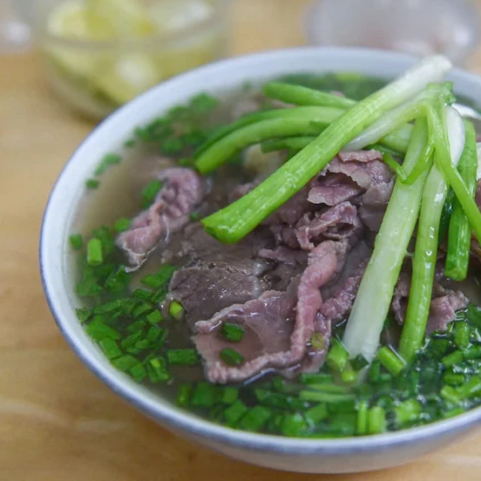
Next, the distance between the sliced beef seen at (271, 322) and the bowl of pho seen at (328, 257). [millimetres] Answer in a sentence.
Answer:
It comes to 27 mm.
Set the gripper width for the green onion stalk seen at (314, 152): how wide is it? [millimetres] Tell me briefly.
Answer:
13 mm wide.
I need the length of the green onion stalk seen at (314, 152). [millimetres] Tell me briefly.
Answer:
Looks like 94 mm.
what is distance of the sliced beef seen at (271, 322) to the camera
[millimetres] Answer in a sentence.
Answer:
Its depth is about 263 mm.
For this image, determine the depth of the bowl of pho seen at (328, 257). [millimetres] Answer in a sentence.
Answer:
I'd estimate 266 mm.
